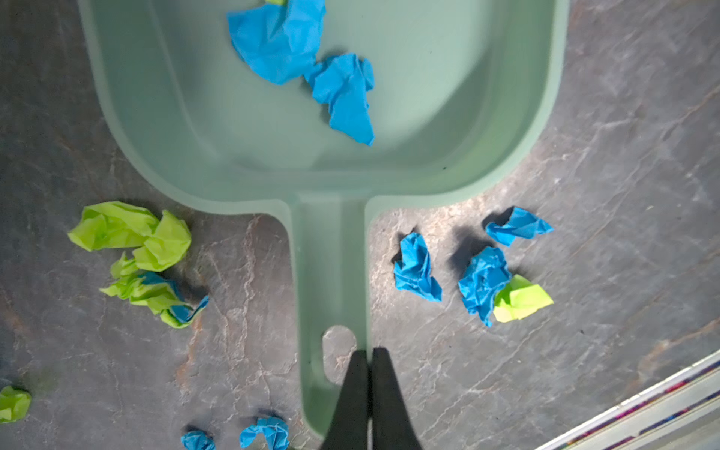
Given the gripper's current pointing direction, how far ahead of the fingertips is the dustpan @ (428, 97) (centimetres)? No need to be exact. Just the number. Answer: 5
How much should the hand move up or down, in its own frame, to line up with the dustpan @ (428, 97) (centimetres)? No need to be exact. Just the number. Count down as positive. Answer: -8
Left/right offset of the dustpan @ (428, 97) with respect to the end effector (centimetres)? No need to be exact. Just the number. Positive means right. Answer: +3
